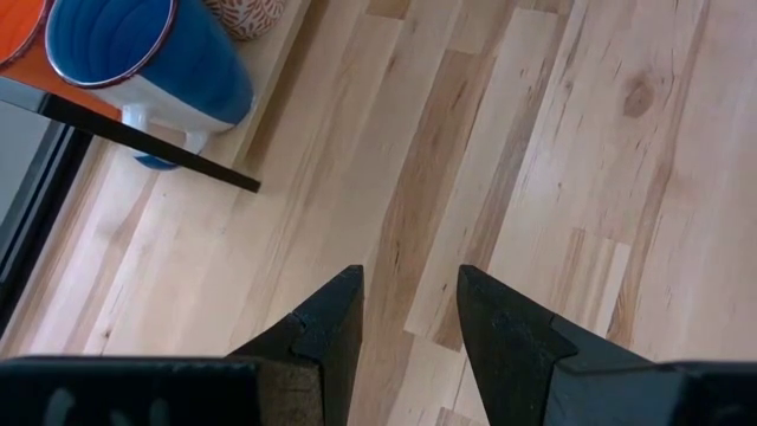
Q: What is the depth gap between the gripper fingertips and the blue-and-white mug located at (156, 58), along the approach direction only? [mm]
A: around 121 millimeters
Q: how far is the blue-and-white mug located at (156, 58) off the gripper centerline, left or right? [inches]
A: left 5.1 inches
